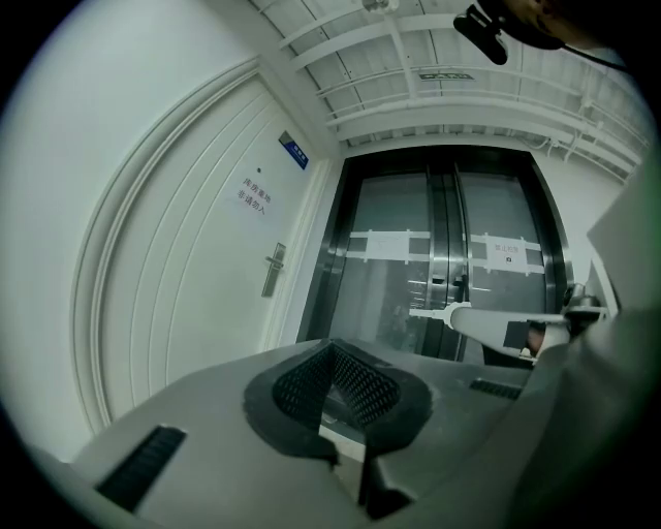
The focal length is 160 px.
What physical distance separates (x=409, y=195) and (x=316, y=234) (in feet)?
2.831

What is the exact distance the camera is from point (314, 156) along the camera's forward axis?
1.144 meters

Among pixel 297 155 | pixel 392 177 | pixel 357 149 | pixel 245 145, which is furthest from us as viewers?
pixel 357 149

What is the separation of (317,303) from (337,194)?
3.282 feet

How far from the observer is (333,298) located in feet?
3.966

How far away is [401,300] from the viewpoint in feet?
3.234

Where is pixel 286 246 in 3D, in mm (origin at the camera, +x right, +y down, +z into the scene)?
(-286, -106, 1006)

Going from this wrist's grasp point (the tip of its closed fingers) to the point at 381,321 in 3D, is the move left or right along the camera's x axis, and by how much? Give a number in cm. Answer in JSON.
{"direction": "right", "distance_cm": 34.5}

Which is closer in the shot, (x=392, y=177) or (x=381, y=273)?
(x=381, y=273)

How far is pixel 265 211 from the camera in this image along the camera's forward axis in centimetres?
84.3

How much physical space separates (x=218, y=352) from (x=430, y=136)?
94.45 inches

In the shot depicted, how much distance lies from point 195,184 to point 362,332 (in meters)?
1.273

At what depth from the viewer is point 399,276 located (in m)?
1.043

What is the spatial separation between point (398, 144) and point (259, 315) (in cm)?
195.8

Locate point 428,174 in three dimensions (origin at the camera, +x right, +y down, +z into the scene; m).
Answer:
(0.850, -0.767, 1.114)

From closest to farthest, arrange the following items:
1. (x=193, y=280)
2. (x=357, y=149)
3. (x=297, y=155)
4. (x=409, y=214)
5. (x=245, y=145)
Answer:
(x=193, y=280), (x=245, y=145), (x=297, y=155), (x=409, y=214), (x=357, y=149)

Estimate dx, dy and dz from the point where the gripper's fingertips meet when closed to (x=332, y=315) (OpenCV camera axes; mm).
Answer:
(8, 357, 1055)

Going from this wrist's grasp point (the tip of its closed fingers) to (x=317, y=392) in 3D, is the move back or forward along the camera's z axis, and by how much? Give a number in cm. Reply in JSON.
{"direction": "back", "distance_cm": 2.6}

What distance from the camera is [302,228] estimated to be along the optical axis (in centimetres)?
105.6

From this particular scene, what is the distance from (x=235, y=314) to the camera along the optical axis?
2.402 feet

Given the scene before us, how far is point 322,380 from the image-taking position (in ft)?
0.297

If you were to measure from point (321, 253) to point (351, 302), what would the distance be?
17.75 inches

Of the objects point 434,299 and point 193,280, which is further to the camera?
point 434,299

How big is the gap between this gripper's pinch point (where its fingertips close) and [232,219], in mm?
802

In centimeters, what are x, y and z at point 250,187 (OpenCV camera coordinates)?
(-42.8, -40.4, 74.0)

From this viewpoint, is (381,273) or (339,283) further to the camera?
(339,283)

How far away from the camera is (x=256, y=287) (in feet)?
2.747
